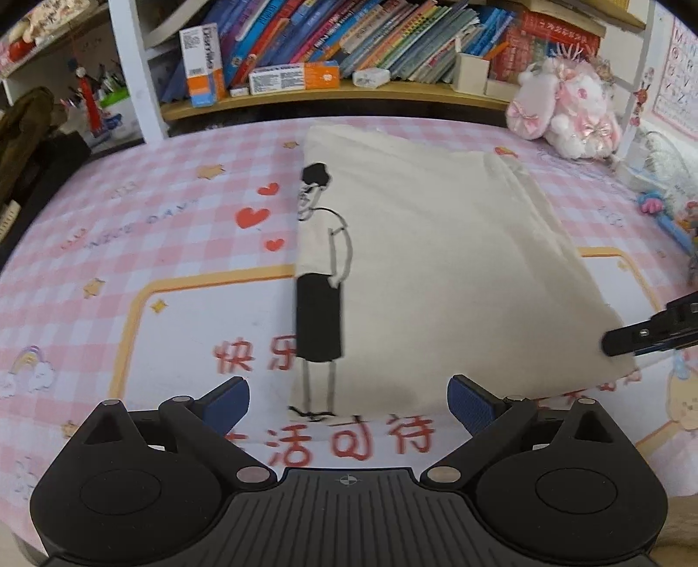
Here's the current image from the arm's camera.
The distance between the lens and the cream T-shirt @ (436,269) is 10 in.
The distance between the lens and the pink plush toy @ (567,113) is 14 in.
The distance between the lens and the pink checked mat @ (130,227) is 12 in.
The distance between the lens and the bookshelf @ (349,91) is 18 in.
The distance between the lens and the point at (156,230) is 12 in.
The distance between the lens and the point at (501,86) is 18 in.
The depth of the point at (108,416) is 3 in.
